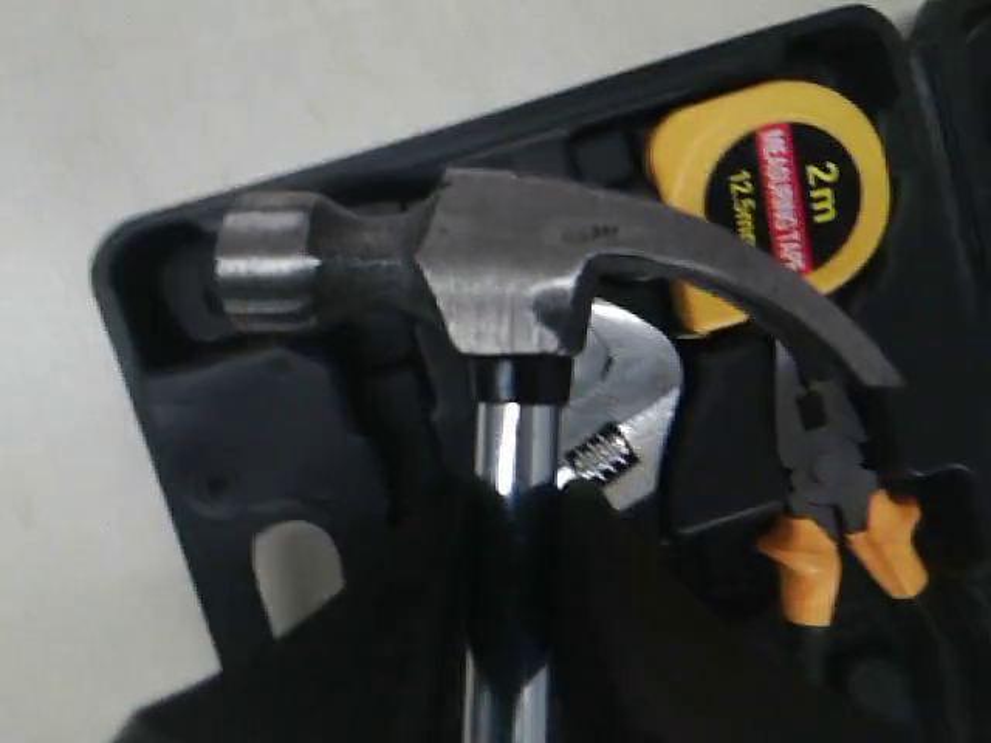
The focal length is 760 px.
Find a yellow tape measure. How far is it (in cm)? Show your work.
Position in the image: (776, 180)
Opposite edges: (683, 108), (885, 223)
Span in the image = sqrt((885 - 683)^2 + (223 - 108)^2) = 232 px
True span ≈ 5.9 cm
Distance from the camera = focal length * true span / span in the image = 760 * 5.9 / 232 = 19.3 cm
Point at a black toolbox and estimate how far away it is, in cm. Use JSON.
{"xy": [202, 451], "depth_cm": 19.3}
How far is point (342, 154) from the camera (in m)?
0.203
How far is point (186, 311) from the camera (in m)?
0.199
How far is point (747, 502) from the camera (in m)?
0.202
